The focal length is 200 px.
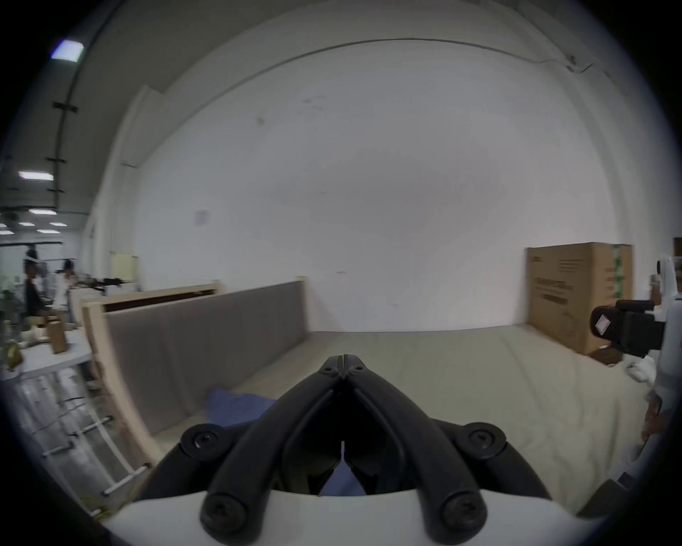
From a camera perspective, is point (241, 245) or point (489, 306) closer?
point (489, 306)

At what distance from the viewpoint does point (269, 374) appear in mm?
762

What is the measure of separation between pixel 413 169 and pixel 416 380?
1190 millimetres

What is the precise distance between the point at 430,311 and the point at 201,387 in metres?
1.224

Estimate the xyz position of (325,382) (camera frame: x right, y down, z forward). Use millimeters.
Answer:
(-7, 49, 83)

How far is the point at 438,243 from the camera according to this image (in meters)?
1.126

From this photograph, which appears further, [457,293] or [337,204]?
[337,204]

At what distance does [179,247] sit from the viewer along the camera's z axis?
188.8 centimetres

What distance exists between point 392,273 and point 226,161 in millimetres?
1858

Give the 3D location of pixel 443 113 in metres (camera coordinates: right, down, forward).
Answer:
(0.733, -1.150, 1.024)

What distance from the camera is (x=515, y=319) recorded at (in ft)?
3.205

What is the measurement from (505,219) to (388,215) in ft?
2.555

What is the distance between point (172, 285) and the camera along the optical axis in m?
2.009

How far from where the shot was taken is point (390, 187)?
1.190 meters

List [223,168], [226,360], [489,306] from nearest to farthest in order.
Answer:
[226,360] → [489,306] → [223,168]

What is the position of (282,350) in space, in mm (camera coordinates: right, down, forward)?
(-304, 393, 962)

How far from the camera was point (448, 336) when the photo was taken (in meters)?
1.021

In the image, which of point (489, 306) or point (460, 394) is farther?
point (489, 306)

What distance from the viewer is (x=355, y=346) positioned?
3.421 ft

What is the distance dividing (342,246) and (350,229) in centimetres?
12.5

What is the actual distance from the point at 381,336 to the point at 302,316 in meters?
0.490

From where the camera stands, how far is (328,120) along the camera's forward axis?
1280 millimetres

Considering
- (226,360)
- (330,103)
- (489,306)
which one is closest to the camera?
(226,360)
